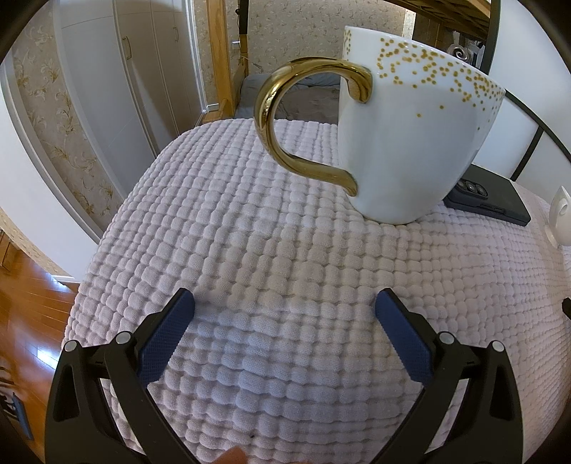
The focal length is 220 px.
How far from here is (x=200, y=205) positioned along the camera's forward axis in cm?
15.0

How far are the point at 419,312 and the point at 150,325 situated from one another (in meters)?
0.137

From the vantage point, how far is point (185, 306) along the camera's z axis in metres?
0.098

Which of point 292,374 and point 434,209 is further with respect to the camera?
point 434,209

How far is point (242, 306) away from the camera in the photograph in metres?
0.109

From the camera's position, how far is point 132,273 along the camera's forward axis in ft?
0.386

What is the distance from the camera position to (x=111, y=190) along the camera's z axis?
64.7 centimetres

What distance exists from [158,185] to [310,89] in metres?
1.326

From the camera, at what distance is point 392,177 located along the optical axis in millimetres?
100

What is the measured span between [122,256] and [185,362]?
87 mm

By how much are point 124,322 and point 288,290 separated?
0.335ft

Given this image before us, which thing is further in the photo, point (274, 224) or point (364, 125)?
point (274, 224)

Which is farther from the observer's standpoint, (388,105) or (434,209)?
(434,209)

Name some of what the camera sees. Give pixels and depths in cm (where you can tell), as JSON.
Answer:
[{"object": "gold-handled mug", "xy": [410, 142], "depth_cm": 7.8}, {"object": "dark phone", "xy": [493, 201]}, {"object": "white quilted cover", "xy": [250, 250], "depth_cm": 12.9}]

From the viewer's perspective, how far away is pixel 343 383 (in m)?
0.086

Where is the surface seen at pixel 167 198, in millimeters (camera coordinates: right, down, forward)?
(-92, -28, 155)

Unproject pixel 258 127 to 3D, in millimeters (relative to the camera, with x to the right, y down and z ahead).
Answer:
(-10, -41, 78)

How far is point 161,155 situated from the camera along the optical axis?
7.60 inches
